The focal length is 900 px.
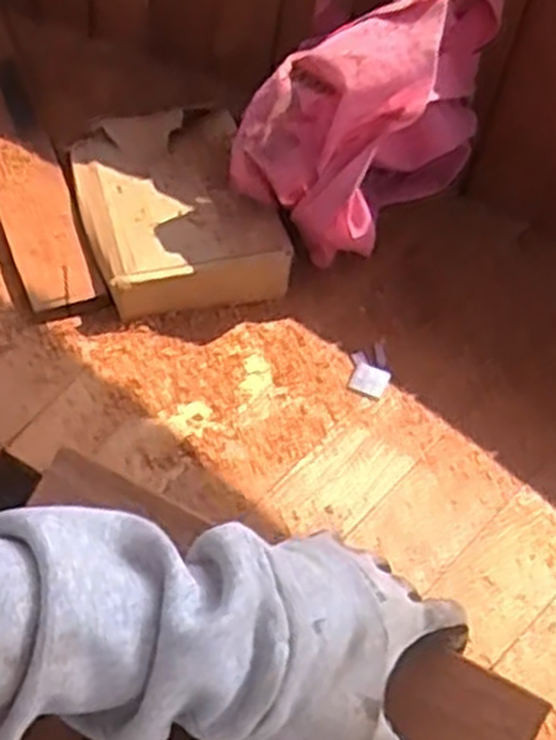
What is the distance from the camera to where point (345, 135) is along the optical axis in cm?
59.0

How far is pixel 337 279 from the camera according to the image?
2.252 feet

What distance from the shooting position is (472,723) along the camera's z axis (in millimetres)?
440

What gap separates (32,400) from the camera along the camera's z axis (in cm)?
58.2

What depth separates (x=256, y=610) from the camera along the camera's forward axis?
0.376 metres

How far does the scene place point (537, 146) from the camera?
2.369ft

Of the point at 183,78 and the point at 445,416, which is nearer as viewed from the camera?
the point at 445,416

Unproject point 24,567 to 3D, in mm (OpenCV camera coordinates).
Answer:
(-104, 80, 356)

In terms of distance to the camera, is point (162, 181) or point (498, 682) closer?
point (498, 682)

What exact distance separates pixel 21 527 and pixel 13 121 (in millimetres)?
498

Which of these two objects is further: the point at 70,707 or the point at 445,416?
the point at 445,416

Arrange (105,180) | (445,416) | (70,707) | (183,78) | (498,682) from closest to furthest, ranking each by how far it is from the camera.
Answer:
(70,707), (498,682), (445,416), (105,180), (183,78)

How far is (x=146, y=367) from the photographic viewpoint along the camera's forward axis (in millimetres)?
611

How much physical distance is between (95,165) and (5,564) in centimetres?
42.8

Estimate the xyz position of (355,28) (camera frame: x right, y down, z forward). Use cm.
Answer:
(4.8, -21.3, 59.0)

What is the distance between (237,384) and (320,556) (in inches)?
7.67

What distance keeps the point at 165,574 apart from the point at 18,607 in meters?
0.064

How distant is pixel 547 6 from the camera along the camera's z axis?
674mm

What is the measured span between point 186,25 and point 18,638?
62.1cm

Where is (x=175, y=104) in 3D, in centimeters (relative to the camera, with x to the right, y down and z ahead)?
(-8.5, -21.7, 75.9)

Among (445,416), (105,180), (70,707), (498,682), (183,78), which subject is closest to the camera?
(70,707)

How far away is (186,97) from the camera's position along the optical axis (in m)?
0.755

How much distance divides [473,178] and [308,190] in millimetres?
197
